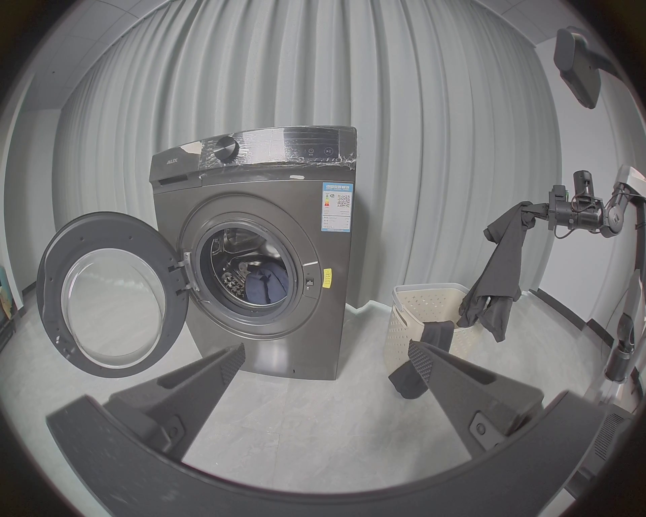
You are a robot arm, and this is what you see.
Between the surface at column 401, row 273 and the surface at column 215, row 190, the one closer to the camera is the surface at column 215, row 190.
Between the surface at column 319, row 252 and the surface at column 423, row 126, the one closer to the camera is the surface at column 319, row 252.
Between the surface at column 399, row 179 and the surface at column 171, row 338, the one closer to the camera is the surface at column 171, row 338.
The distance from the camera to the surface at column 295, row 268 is 44.9 cm.
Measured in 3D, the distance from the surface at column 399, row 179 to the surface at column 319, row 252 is 75.2 cm.
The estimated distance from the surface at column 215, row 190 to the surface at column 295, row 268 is 28.4 cm.
